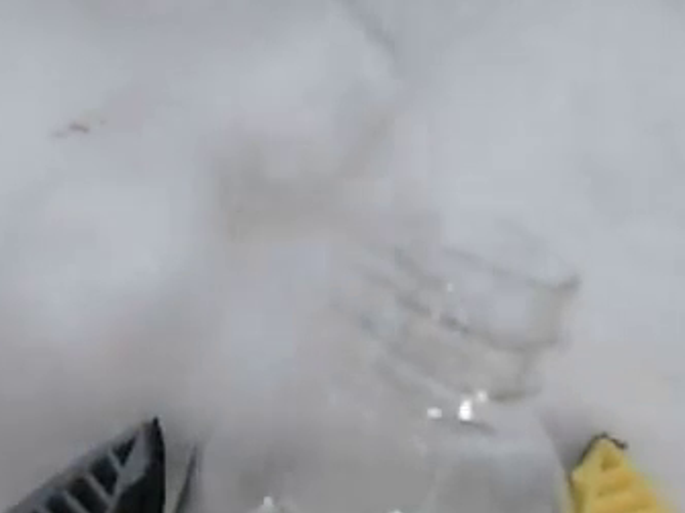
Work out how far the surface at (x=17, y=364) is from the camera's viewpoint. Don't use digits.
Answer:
One hundred sixteen millimetres.
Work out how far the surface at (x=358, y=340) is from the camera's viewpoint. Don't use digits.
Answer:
One hundred fifteen millimetres.
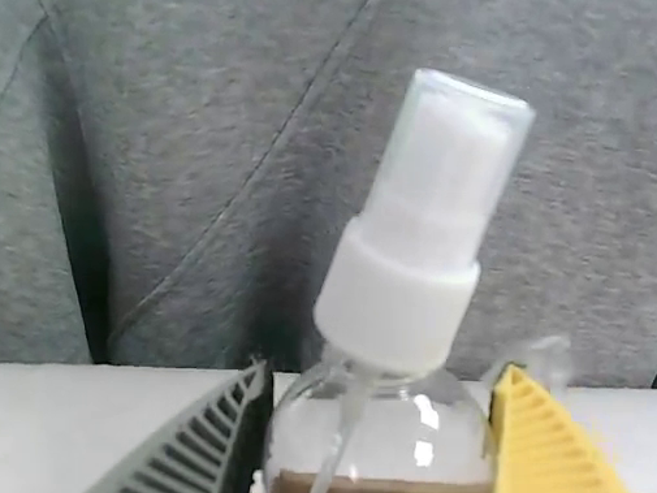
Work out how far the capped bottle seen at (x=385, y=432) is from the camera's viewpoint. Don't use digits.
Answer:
One hundred millimetres.
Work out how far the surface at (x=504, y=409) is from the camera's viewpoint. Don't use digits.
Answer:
One hundred eleven millimetres.
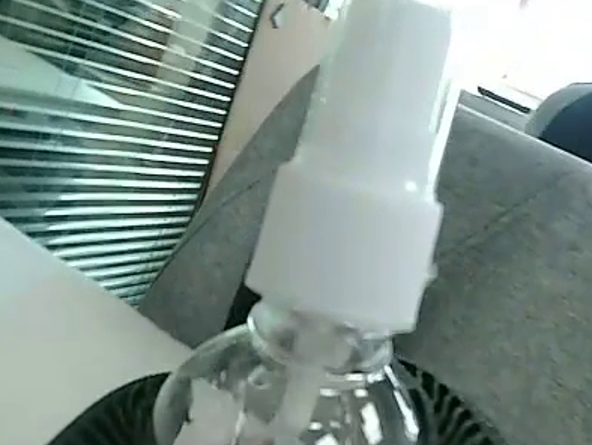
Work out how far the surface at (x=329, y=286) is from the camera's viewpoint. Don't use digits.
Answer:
Ninety-three millimetres.
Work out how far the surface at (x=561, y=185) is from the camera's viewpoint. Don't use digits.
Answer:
Three hundred thirty-nine millimetres.
